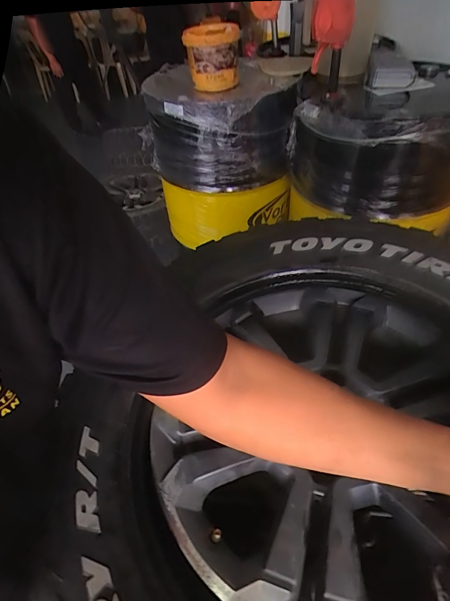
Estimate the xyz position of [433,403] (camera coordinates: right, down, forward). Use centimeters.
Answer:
(28.8, 14.2, 48.5)

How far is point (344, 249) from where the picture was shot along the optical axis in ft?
1.869

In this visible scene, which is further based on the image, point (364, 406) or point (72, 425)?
point (72, 425)

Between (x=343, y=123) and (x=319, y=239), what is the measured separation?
50.1 centimetres

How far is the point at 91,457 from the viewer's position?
1.404 feet

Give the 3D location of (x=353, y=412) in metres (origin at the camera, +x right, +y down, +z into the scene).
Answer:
(0.116, 0.101, 0.317)

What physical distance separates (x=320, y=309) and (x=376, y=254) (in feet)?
0.428

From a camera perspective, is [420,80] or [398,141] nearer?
[398,141]

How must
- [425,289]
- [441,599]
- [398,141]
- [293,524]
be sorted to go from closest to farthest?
[441,599] → [293,524] → [425,289] → [398,141]

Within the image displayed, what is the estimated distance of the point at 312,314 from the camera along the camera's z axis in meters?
0.620

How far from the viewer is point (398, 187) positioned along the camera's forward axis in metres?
0.968

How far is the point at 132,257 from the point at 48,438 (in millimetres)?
319

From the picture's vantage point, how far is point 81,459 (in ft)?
1.395

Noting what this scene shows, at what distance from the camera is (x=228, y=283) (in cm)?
59.8

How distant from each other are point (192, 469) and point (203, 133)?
3.508 feet

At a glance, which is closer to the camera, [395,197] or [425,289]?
[425,289]

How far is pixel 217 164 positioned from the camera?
1.272m

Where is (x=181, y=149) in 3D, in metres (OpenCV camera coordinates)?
(-0.160, -0.546, 1.278)

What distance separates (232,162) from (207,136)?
12.3 cm

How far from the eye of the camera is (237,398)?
0.994ft

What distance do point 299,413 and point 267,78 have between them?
137.8 cm

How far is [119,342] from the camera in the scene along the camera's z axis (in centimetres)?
24.1

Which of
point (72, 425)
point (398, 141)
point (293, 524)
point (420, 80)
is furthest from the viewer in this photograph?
point (420, 80)
